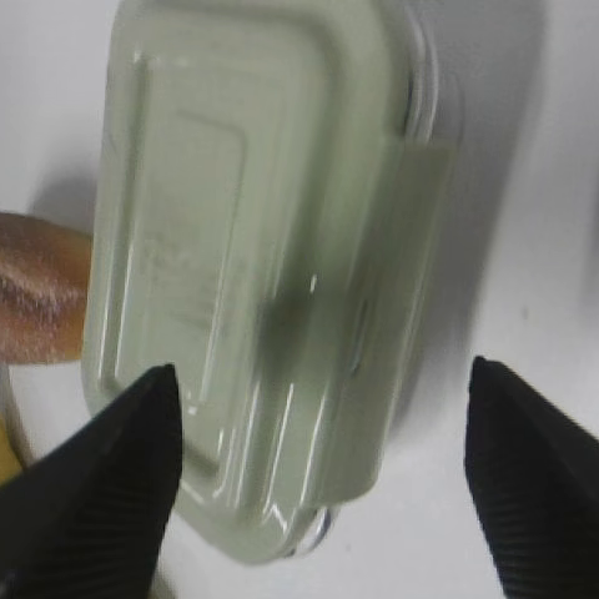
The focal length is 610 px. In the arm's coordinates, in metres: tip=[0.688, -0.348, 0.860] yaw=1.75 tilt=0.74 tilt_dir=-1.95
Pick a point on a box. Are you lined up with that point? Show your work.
Box: pixel (250, 250)
Where the gripper would land if lowered straight down: (469, 348)
Error right in the picture ≈ -0.035 m
Error up in the picture ≈ 0.031 m
Picture right, in the arm's axes = (cos(yaw), sin(yaw)) = (cos(1.75), sin(1.75)) = (-0.178, 0.984)
Picture up, in the arm's axes = (-sin(yaw), cos(yaw)) = (-0.984, -0.178)
Move = error right × picture right + error up × picture up = -0.035 × (-0.178, 0.984) + 0.031 × (-0.984, -0.178) = (-0.024, -0.040) m
New position = tip + move = (0.688, -0.348) + (-0.024, -0.040) = (0.664, -0.388) m
Length of the move = √((-0.024)² + (-0.040)²) = 0.047 m
Lined up (within 0.02 m)? 0.047 ≥ 0.02, so no
